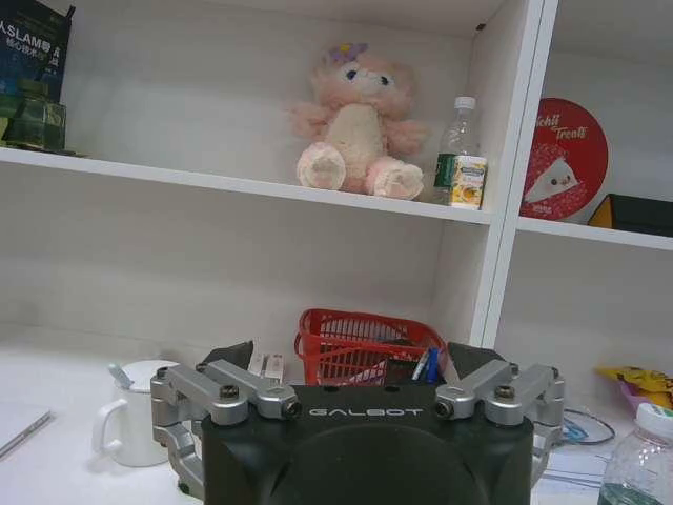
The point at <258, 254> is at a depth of 82.3 cm.
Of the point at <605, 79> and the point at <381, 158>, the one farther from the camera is the point at <605, 79>.
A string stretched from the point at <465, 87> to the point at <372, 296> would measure 43.9 cm.
